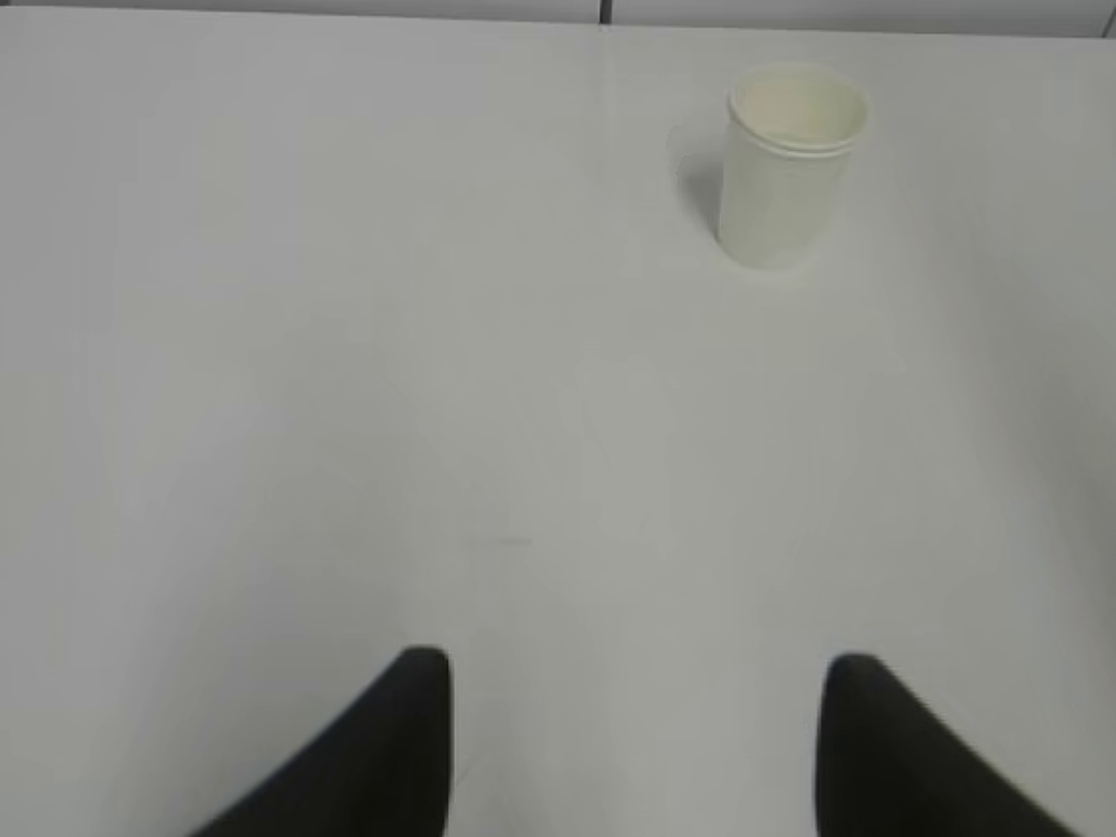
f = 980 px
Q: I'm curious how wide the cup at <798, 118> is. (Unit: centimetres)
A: 5.9 centimetres, roughly.
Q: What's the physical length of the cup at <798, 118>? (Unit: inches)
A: It's 4.0 inches long.
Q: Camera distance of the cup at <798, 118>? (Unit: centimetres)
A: The depth is 51.7 centimetres.
